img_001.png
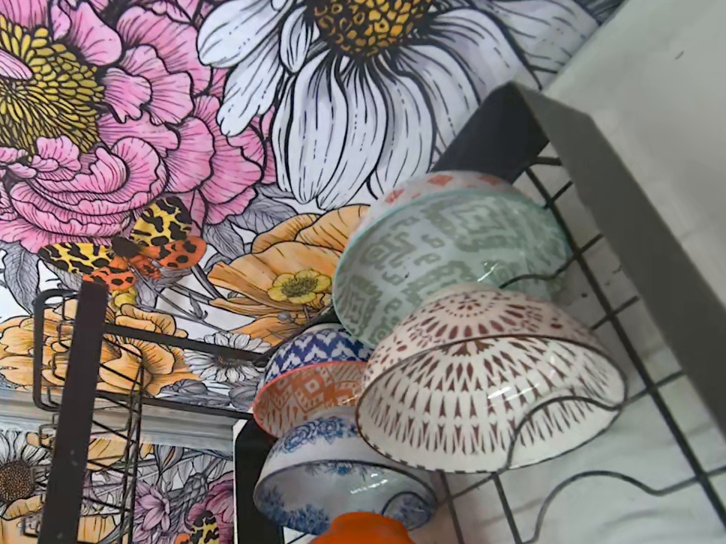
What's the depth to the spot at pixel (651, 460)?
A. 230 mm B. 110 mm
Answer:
A. 230 mm
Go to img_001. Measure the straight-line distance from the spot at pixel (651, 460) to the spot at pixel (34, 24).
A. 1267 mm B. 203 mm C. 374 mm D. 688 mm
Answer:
C. 374 mm
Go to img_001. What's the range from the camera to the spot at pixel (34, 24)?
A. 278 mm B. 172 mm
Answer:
A. 278 mm
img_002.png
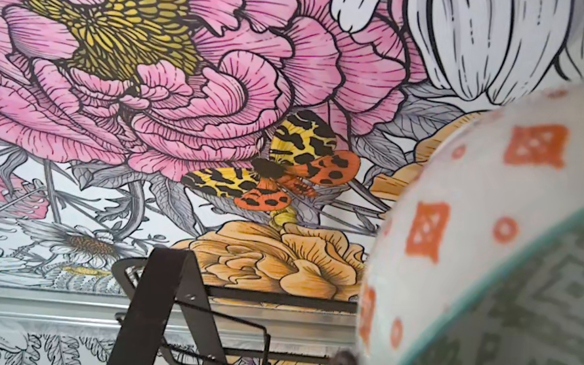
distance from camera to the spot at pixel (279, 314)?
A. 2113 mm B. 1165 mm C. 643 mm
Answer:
C. 643 mm
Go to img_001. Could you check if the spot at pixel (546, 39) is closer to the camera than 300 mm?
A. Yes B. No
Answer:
B. No
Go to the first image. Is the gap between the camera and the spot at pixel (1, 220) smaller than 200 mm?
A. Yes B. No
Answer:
B. No
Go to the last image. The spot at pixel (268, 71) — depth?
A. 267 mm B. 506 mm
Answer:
A. 267 mm
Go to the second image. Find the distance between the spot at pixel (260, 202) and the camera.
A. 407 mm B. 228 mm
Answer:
A. 407 mm
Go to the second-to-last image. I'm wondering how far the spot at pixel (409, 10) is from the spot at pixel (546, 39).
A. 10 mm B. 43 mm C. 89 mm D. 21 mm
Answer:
C. 89 mm
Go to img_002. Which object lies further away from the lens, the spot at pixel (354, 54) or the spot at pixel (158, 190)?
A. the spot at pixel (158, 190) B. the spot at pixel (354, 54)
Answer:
A. the spot at pixel (158, 190)
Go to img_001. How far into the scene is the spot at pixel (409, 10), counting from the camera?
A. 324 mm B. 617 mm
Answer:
A. 324 mm
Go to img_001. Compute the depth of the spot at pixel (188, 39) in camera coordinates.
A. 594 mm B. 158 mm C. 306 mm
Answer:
C. 306 mm
